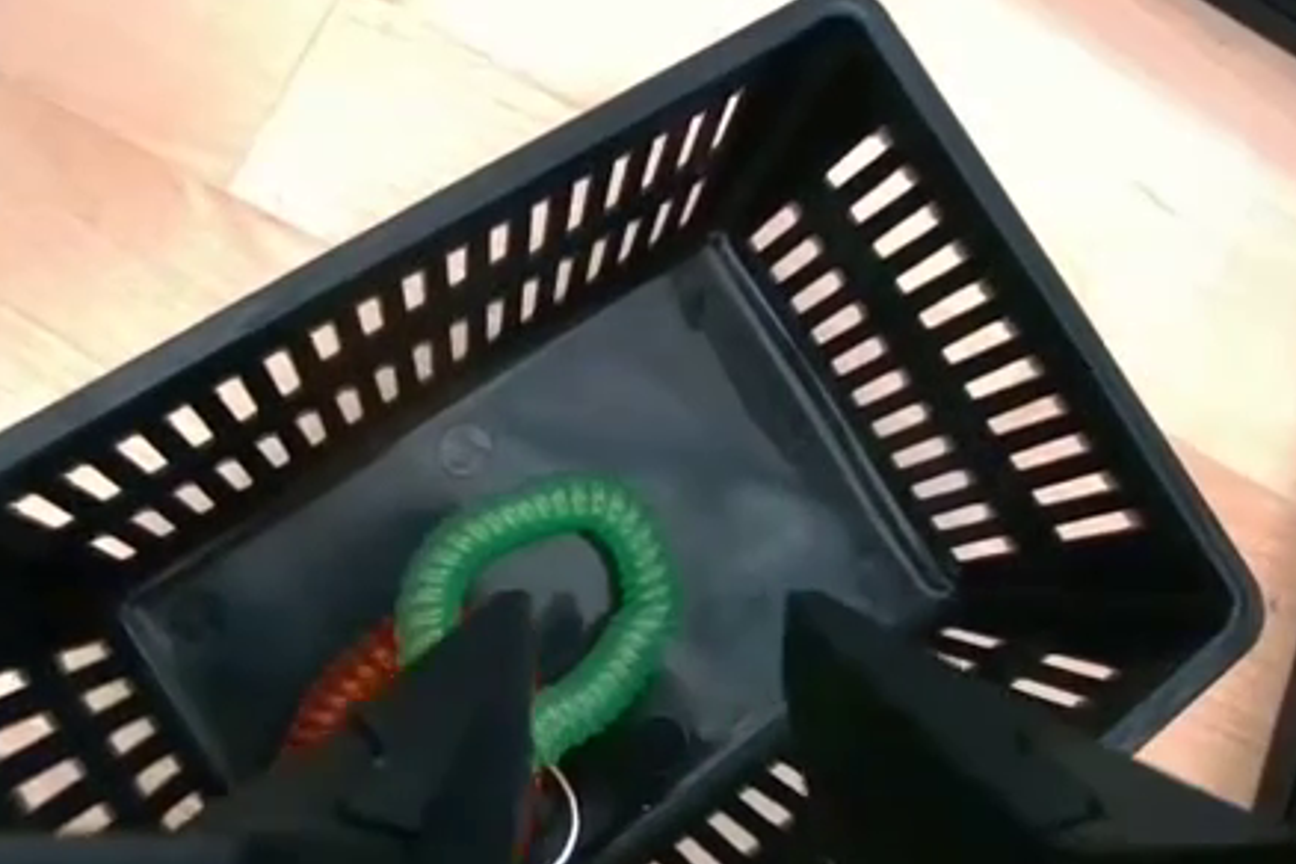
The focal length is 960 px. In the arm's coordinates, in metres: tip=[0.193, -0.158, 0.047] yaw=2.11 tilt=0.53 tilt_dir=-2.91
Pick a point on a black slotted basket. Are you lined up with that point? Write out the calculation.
Black slotted basket: at (25, 540)
Spot straight below the gripper: (578, 628)
Offset right in the image ≈ -0.079 m
Offset up in the image ≈ 0.011 m
Image right, in the arm's axes = (cos(yaw), sin(yaw)) = (cos(2.11), sin(2.11)) = (-0.513, 0.858)
Image up, in the arm's axes = (-sin(yaw), cos(yaw)) = (-0.858, -0.513)
Move = offset right * image right + offset up * image up = -0.079 * (-0.513, 0.858) + 0.011 * (-0.858, -0.513) = (0.031, -0.073) m
New position = tip + move = (0.193, -0.158) + (0.031, -0.073) = (0.224, -0.231) m
Length of the move = sqrt(0.031^2 + (-0.073)^2) = 0.079 m
Lined up (within 0.02 m)? 0.079 >= 0.02, so no
